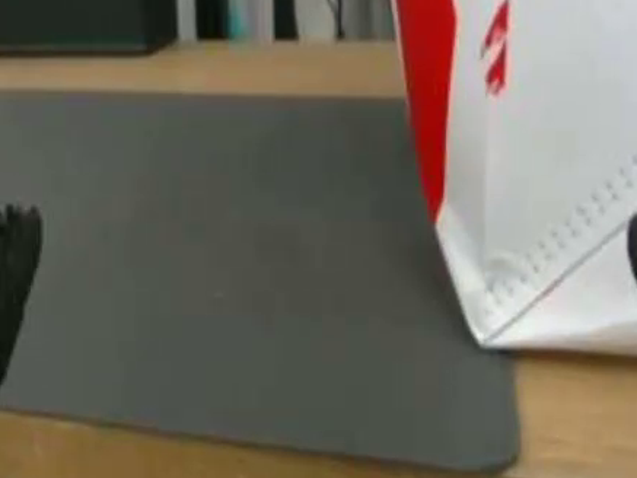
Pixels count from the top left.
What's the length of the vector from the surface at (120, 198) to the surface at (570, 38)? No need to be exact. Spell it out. twenty-seven centimetres
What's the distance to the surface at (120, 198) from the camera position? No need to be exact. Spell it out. forty-one centimetres
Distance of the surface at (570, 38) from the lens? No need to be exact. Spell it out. twenty-three centimetres
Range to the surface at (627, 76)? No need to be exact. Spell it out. twenty-three centimetres
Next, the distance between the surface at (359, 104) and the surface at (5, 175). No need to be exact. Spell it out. twenty-eight centimetres
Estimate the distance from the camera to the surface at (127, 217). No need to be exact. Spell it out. thirty-eight centimetres
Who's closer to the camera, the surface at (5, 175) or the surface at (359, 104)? the surface at (5, 175)
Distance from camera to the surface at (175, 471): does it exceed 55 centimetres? nope
